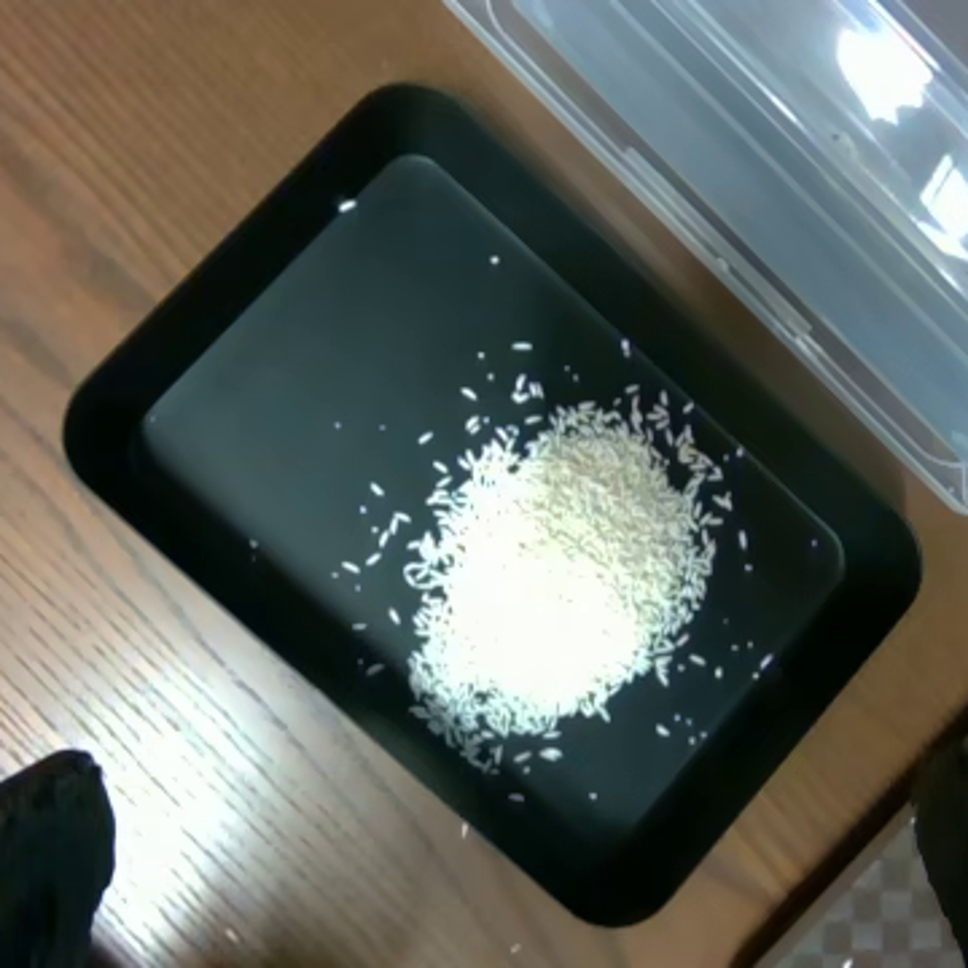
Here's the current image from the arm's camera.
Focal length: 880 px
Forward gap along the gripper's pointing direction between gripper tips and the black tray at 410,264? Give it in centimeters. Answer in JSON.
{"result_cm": 28.1}
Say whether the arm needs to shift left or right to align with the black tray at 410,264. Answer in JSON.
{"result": "left"}
